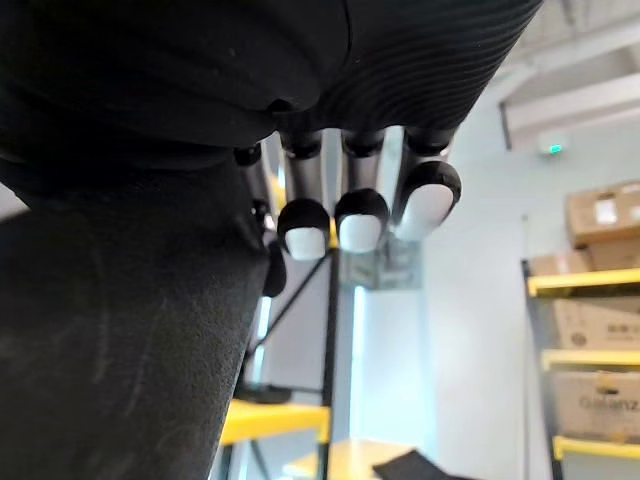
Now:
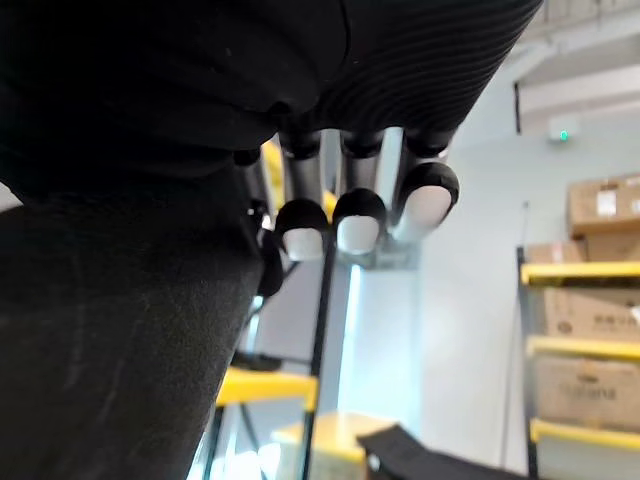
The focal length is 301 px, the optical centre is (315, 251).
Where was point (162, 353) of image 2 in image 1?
moved
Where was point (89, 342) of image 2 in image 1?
moved
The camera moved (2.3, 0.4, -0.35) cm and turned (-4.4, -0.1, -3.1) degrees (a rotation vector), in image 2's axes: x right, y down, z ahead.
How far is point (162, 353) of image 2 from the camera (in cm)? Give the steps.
Same point in image 1: it moved, so can't triangulate
Estimated depth ≈ 8.2 cm
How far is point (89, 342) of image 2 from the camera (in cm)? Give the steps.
Same point in image 1: it moved, so can't triangulate
Estimated depth ≈ 6.8 cm
